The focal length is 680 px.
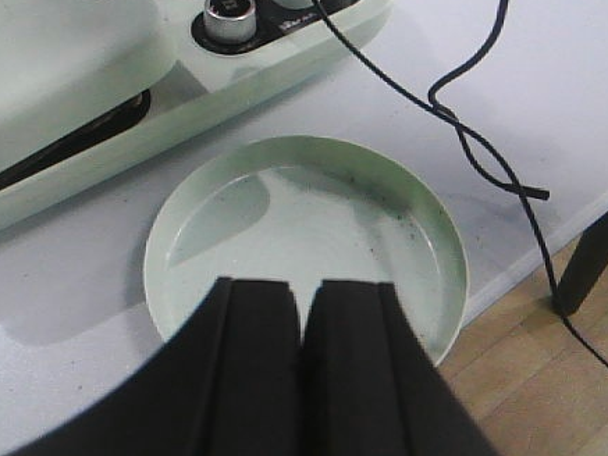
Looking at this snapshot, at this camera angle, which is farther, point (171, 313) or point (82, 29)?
point (171, 313)

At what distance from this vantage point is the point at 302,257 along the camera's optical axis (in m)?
0.412

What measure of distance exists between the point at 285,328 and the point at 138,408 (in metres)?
0.027

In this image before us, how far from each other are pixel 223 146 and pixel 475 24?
0.243m

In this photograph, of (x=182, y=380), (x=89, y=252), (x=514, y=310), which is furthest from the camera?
(x=514, y=310)

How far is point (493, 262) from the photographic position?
1.397ft

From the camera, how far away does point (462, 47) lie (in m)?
0.535

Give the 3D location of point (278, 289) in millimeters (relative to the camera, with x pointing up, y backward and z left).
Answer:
(-10, -111, 4)

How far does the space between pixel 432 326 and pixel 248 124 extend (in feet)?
0.621

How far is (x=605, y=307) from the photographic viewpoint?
132.2 centimetres

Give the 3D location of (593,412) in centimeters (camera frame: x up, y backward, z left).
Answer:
(-31.4, -120.8, -49.6)

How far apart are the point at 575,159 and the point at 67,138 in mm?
336

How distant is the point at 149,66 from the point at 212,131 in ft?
0.347

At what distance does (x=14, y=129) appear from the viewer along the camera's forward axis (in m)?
0.338

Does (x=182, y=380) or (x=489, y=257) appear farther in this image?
(x=489, y=257)

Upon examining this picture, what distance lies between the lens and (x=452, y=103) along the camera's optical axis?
50.1cm

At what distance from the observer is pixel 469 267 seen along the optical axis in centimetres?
42.3

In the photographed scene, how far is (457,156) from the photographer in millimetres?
472

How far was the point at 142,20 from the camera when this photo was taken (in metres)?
0.356

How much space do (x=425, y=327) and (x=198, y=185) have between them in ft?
0.524

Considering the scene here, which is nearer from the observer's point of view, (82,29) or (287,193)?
(82,29)

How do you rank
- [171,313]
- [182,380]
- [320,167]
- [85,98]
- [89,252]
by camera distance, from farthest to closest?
[320,167] > [89,252] > [171,313] > [85,98] > [182,380]

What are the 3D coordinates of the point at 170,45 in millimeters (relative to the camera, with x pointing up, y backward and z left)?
(101, -372, 74)
